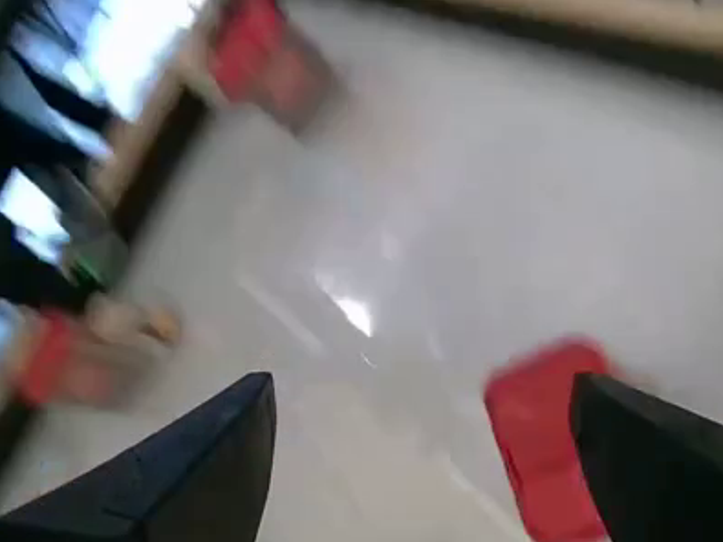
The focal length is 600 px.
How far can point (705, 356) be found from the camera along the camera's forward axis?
25.3 cm

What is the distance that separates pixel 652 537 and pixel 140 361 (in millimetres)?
474

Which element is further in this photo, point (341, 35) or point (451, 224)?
point (341, 35)

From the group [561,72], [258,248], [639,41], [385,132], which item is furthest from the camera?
[258,248]

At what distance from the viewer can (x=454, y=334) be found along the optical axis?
335mm

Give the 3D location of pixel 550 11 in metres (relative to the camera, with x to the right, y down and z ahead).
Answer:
(0.109, -0.149, 0.348)

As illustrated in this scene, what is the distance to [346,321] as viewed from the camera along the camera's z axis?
38.8 cm

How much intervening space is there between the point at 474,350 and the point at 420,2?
0.844 ft

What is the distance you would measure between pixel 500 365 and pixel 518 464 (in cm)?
10.8

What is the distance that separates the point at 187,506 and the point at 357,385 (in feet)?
0.992

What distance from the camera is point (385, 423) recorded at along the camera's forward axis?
344mm

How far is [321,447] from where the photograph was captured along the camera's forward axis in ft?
1.212

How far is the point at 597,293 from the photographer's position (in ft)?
0.954

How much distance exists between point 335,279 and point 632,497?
0.331 meters

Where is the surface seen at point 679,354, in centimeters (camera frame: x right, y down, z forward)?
(14.1, 3.7, 25.9)

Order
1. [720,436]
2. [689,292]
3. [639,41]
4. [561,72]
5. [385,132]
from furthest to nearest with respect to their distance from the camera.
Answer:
[385,132] > [561,72] > [639,41] > [689,292] > [720,436]

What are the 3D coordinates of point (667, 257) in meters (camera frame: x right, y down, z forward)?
(0.143, -0.006, 0.276)

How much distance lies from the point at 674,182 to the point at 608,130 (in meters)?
0.047

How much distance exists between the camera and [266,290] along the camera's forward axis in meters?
0.450

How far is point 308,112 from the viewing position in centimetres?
46.1

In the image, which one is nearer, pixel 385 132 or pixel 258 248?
pixel 385 132

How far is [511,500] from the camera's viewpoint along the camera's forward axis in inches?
11.20

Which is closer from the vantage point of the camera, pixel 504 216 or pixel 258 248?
pixel 504 216
